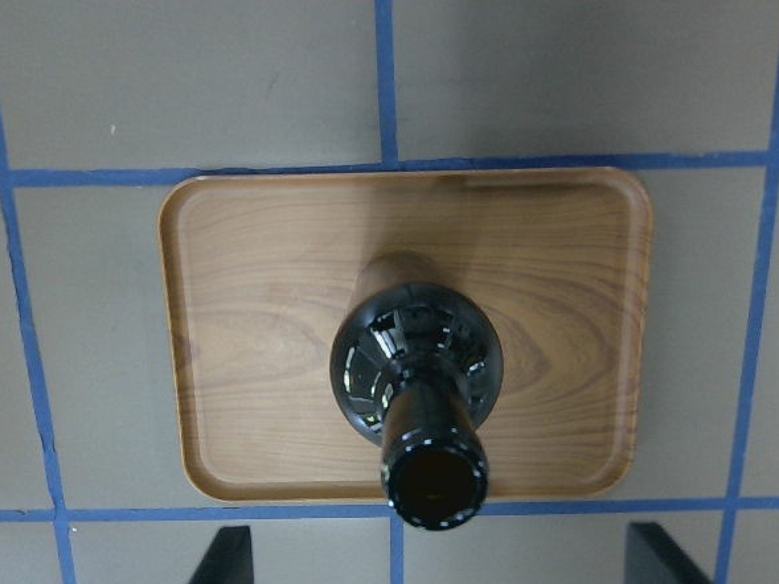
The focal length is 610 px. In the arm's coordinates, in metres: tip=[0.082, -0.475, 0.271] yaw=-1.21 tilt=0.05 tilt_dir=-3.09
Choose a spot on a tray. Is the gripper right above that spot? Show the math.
Tray: pixel (546, 247)
Spot straight below the gripper: (427, 473)
Gap right in the picture ≈ 0.092 m
Gap up in the picture ≈ 0.060 m
Picture right, in the arm's axes = (cos(yaw), sin(yaw)) = (cos(-1.21), sin(-1.21)) = (0.353, -0.936)
Picture up, in the arm's axes = (-sin(yaw), cos(yaw)) = (0.936, 0.353)
Move = gap right · picture right + gap up · picture up = 0.092 · (0.353, -0.936) + 0.060 · (0.936, 0.353) = (0.089, -0.065) m
New position = tip + move = (0.082, -0.475) + (0.089, -0.065) = (0.171, -0.540) m
Distance to move = √(0.089² + (-0.065)²) = 0.110 m
Lined up (within 0.02 m)? 0.110 ≥ 0.02, so no
